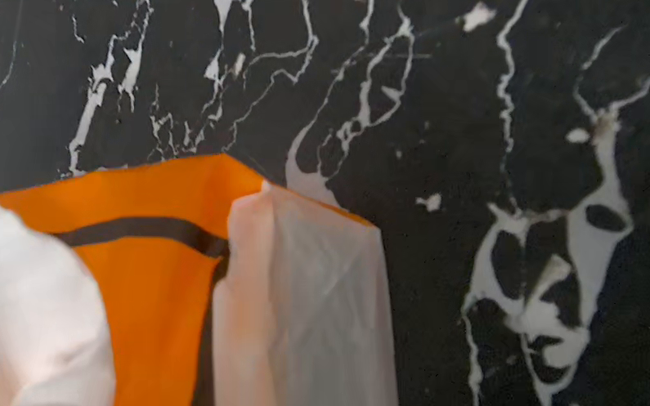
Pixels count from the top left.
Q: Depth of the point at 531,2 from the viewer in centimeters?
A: 14.0cm
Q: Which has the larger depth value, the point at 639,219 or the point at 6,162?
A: the point at 6,162
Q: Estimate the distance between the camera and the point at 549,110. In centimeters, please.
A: 13.7cm
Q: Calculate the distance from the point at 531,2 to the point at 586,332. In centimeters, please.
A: 6.9cm
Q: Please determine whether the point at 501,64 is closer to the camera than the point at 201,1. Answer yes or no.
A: yes
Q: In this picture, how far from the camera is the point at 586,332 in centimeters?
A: 13.1cm
